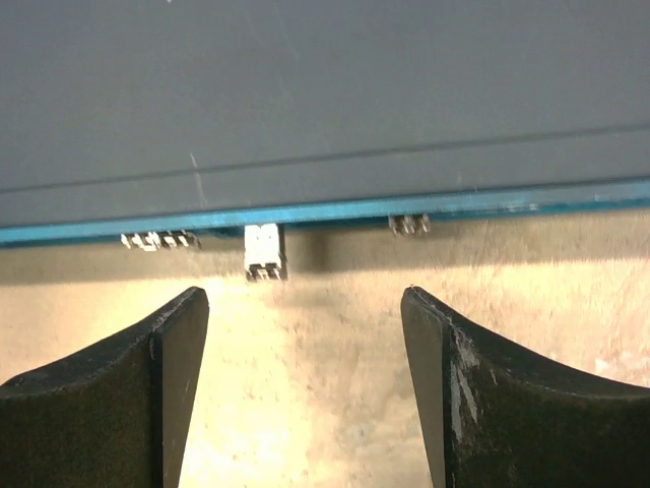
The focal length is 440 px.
What distance separates the point at <425, 299> from the camera? -> Approximately 129 millimetres.
What distance separates the point at <88, 288> from the camera? -> Approximately 215 millimetres.
What distance separates the point at <440, 187> from the camera? -> Approximately 146 millimetres.
What distance separates the point at <87, 110> from the camera? -> Approximately 174 millimetres.
What distance separates the point at <327, 139> from the camera? -> Approximately 155 millimetres.
What distance separates the point at <267, 137> from the camera? -> Approximately 159 millimetres.
